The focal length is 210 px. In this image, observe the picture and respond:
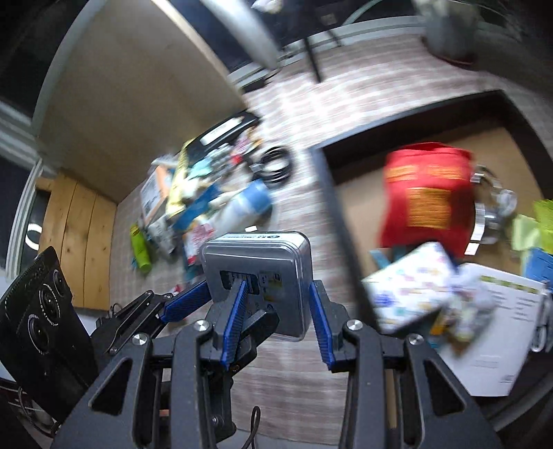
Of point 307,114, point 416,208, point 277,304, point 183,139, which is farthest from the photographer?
point 183,139

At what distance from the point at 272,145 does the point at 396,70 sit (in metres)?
0.260

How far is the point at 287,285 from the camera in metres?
0.116

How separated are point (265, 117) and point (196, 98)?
151 mm

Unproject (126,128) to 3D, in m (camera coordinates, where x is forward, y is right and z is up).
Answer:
(0.364, -0.355, 0.239)

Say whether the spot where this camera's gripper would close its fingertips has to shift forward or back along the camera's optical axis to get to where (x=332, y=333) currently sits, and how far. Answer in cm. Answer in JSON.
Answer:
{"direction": "back", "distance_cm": 5.6}

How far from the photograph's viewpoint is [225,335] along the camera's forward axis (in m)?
0.073

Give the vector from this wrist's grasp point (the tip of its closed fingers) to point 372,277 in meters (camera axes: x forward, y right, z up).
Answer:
(0.038, 0.081, -0.005)

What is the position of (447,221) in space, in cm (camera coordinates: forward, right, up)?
(13.9, 14.5, 0.7)

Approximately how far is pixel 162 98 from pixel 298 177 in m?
0.326

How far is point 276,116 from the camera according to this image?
0.321m

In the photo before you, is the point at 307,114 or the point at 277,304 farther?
the point at 307,114

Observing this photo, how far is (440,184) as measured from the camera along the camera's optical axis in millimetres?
143

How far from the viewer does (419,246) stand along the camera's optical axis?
16.0 cm

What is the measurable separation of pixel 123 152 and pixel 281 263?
1.778 ft

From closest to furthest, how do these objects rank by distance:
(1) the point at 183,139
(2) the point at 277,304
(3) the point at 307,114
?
(2) the point at 277,304 → (3) the point at 307,114 → (1) the point at 183,139

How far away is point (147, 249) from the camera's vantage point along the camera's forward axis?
1.293 ft

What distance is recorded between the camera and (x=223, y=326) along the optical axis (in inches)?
3.06

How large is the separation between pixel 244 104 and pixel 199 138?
0.363 ft

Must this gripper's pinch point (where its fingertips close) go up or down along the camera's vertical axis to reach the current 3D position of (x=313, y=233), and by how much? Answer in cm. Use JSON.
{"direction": "up", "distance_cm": 3.2}

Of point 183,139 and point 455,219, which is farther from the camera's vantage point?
point 183,139

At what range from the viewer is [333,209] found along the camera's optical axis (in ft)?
0.616

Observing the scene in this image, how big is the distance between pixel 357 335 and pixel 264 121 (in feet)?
1.149

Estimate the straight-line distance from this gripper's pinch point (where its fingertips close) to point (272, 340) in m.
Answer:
0.136

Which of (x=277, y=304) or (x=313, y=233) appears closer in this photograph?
(x=277, y=304)

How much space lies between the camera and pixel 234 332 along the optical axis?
0.265 feet

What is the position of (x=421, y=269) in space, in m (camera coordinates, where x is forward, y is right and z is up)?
(0.141, 0.117, -0.032)
